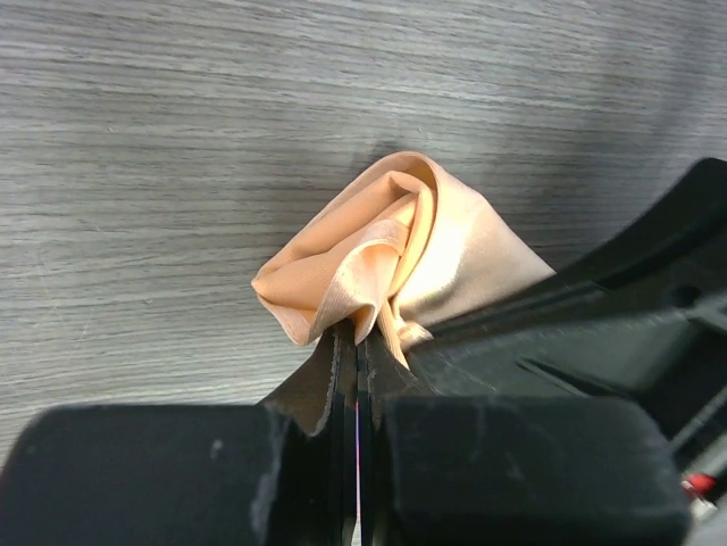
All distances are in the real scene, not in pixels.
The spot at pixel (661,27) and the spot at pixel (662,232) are 85 millimetres apart.
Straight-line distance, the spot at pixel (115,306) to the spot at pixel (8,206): 39 millimetres.
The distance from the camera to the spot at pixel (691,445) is 126 millimetres.
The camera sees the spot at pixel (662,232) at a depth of 137 millimetres.
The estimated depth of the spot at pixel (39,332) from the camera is 135 millimetres.
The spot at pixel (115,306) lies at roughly 139 millimetres from the camera.
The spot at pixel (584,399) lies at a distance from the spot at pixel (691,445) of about 125 millimetres.
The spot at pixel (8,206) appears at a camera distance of 121 millimetres.
